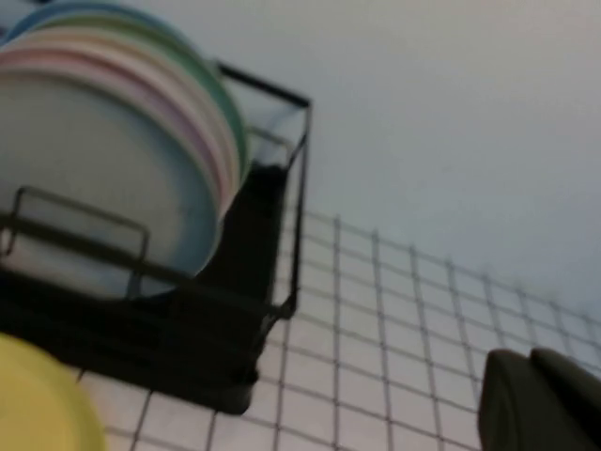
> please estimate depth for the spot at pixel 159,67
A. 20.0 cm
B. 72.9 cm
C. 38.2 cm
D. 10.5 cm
C. 38.2 cm
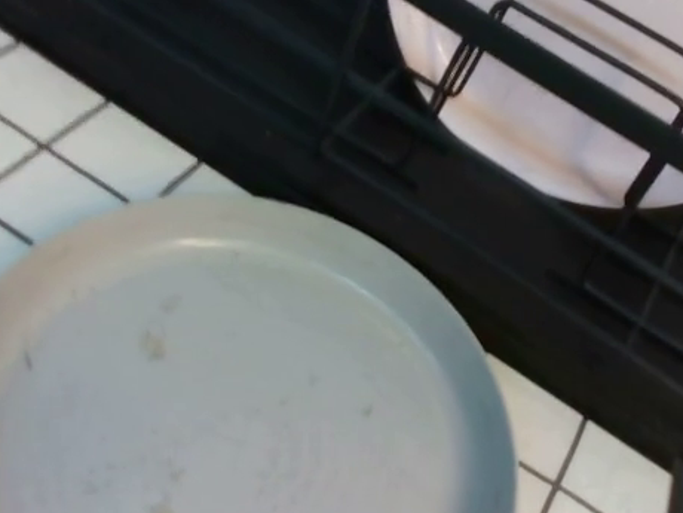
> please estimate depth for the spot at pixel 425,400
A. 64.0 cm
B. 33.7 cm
B. 33.7 cm
